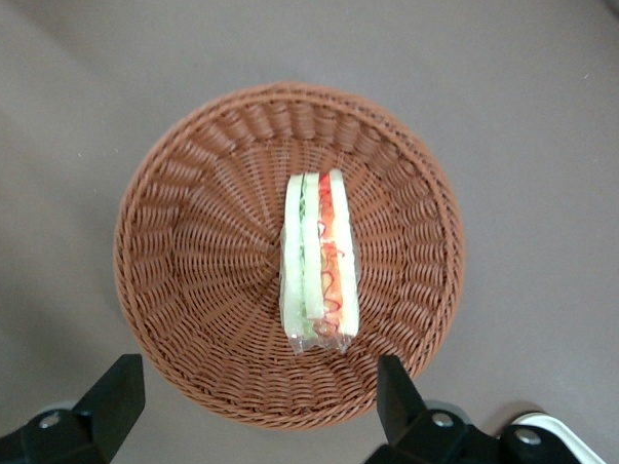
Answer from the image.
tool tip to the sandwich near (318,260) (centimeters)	13.3
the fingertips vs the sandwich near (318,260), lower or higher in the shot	lower
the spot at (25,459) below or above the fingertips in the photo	below
